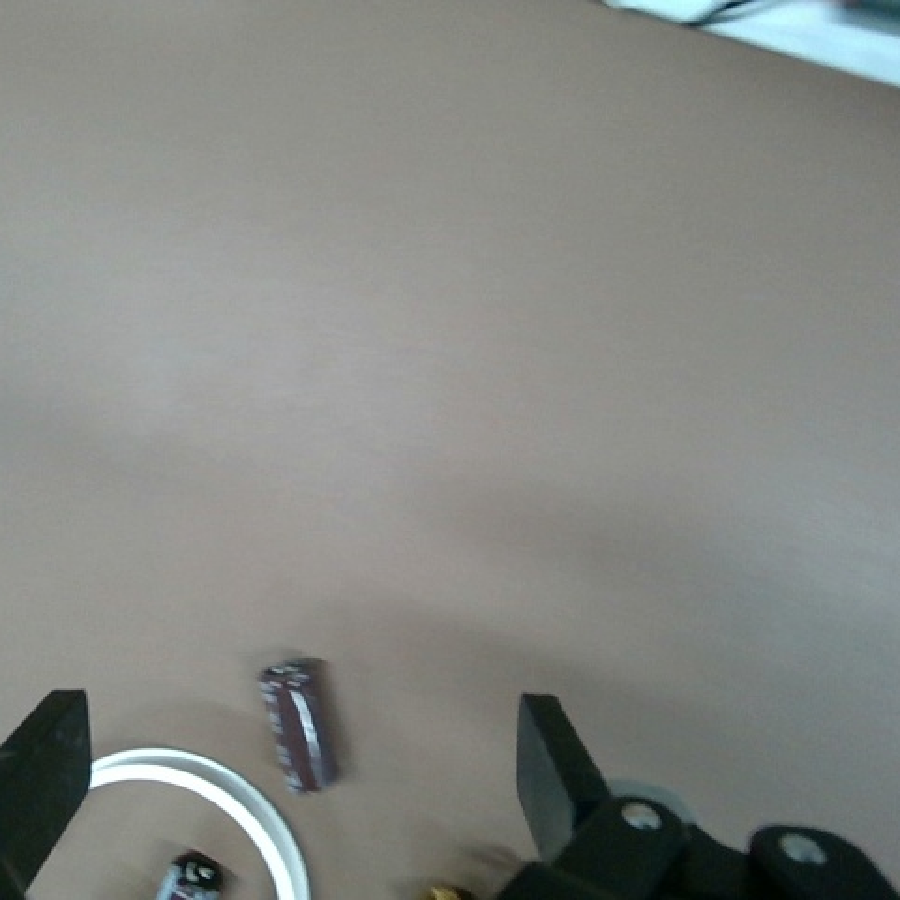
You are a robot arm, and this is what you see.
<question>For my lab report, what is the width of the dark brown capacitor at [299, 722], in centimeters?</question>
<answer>2.8</answer>
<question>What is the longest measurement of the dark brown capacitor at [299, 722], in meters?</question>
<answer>0.066</answer>
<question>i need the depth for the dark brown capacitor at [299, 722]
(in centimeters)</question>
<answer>36.7</answer>
